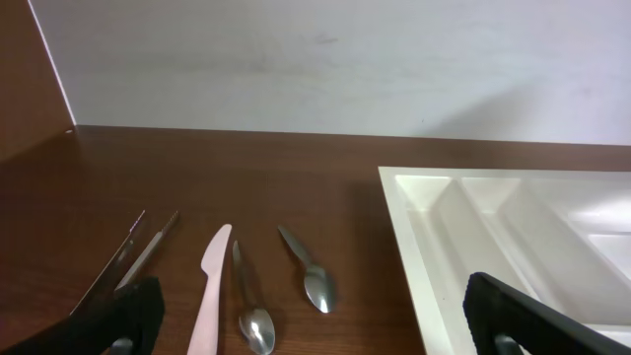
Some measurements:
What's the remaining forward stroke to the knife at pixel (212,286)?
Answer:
About 6.1 in.
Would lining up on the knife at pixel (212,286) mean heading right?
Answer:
No.
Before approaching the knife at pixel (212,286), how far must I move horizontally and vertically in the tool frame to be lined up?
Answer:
3.9 in left, then 6.0 in down.
